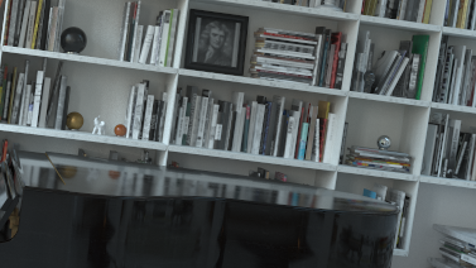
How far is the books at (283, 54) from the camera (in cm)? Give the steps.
Edges: (258, 52), (314, 56)
Actual span ≈ 27.9 cm
Span in pixels = sqrt((314 - 258)^2 + (56 - 52)^2) = 56 px
Focal length ≈ 1120 px
Depth = focal length * actual span / span in pixels = 1120 * 27.9 / 56 = 558.0 cm
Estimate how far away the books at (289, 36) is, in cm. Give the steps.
Edges: (255, 33), (317, 38)
Actual span ≈ 30.8 cm
Span in pixels = sqrt((317 - 255)^2 + (38 - 33)^2) = 62 px
Depth = focal length * actual span / span in pixels = 1120 * 30.8 / 62 = 556.4 cm
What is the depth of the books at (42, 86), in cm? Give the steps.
Edges: (45, 60), (39, 127)
Actual span ≈ 32.7 cm
Span in pixels = sqrt((45 - 39)^2 + (127 - 60)^2) = 67 px
Depth = focal length * actual span / span in pixels = 1120 * 32.7 / 67 = 546.6 cm
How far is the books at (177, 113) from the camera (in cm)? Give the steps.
Edges: (180, 88), (174, 144)
Actual span ≈ 27.6 cm
Span in pixels = sqrt((180 - 174)^2 + (144 - 88)^2) = 56 px
Depth = focal length * actual span / span in pixels = 1120 * 27.6 / 56 = 552.0 cm
